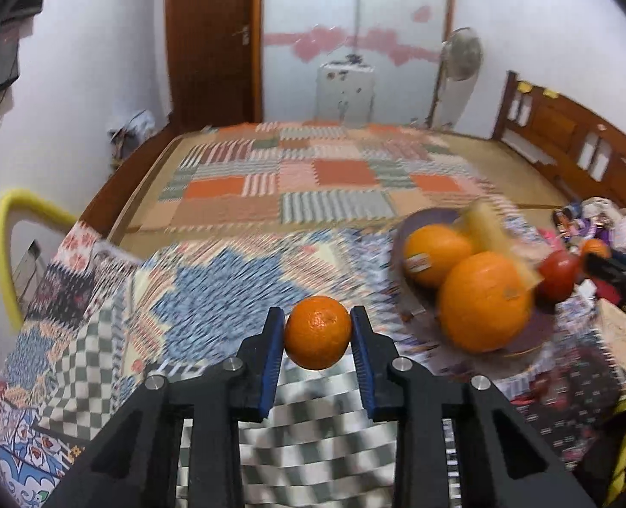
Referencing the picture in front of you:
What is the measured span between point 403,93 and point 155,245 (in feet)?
6.923

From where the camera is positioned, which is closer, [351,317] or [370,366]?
[370,366]

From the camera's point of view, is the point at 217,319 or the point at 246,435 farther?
the point at 217,319

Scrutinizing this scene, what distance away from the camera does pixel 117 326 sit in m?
0.195

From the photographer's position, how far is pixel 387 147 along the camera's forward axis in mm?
970

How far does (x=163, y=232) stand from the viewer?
0.566 meters

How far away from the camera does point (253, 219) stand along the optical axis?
60.4cm

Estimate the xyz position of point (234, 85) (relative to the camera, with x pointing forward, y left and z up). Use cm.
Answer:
(206.3, 75.9, 159.8)

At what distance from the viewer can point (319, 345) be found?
10.2cm

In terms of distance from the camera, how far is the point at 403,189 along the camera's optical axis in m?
0.722

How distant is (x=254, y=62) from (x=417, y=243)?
1917 mm

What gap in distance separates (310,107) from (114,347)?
205.8 cm

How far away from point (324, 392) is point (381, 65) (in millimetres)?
2185

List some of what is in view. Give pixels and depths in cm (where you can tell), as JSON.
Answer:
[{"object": "red tomato", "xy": [557, 274]}, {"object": "yellow curved tube", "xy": [5, 254]}, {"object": "mandarin", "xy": [318, 332], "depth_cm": 10.3}, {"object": "patchwork cloth", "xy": [104, 327], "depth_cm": 18.5}]

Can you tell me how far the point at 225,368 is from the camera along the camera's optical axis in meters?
0.078

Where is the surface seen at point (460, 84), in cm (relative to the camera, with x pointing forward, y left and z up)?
(146.7, -111.9, 128.6)

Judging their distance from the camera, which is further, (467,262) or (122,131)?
(122,131)

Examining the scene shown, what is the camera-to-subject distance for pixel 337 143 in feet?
3.146
